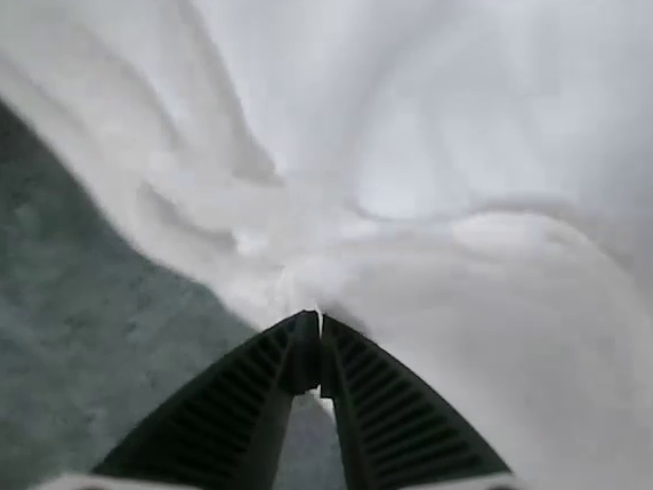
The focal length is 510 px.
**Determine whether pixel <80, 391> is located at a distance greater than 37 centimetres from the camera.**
No.

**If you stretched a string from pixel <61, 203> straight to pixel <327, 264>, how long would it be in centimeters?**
7.3 centimetres.

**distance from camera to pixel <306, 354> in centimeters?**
12.1 centimetres.

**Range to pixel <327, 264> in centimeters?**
13.3 centimetres.

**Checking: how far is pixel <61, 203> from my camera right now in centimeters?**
14.1 centimetres.

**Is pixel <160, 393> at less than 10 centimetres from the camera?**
No.

